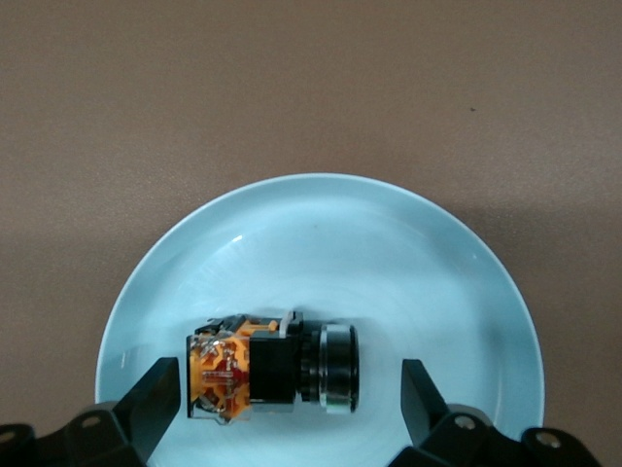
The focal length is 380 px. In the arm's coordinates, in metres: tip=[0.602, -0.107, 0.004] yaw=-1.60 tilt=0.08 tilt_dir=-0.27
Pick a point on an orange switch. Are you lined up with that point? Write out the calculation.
Orange switch: pixel (273, 365)
Spot straight below the gripper: (290, 380)
Error right in the picture ≈ -0.005 m
Error up in the picture ≈ 0.013 m
Picture right, in the arm's axes = (cos(yaw), sin(yaw)) = (cos(-1.60), sin(-1.60)) = (-0.029, -1.000)
Picture up, in the arm's axes = (-sin(yaw), cos(yaw)) = (1.000, -0.029)
Move = error right * picture right + error up * picture up = -0.005 * (-0.029, -1.000) + 0.013 * (1.000, -0.029) = (0.013, 0.005) m
New position = tip + move = (0.602, -0.107) + (0.013, 0.005) = (0.615, -0.102) m
Length of the move = sqrt(0.013^2 + 0.005^2) = 0.014 m
Lined up (within 0.02 m)? 0.014 < 0.02, so yes
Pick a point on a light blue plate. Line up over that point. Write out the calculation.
Light blue plate: pixel (321, 244)
Spot straight below the gripper: (290, 380)
Error right in the picture ≈ 0.015 m
Error up in the picture ≈ 0.058 m
Picture right, in the arm's axes = (cos(yaw), sin(yaw)) = (cos(-1.60), sin(-1.60)) = (-0.029, -1.000)
Picture up, in the arm's axes = (-sin(yaw), cos(yaw)) = (1.000, -0.029)
Move = error right * picture right + error up * picture up = 0.015 * (-0.029, -1.000) + 0.058 * (1.000, -0.029) = (0.058, -0.017) m
New position = tip + move = (0.602, -0.107) + (0.058, -0.017) = (0.660, -0.124) m
Length of the move = sqrt(0.058^2 + (-0.017)^2) = 0.060 m
Lined up already (within 0.02 m)? 0.060 >= 0.02, so no
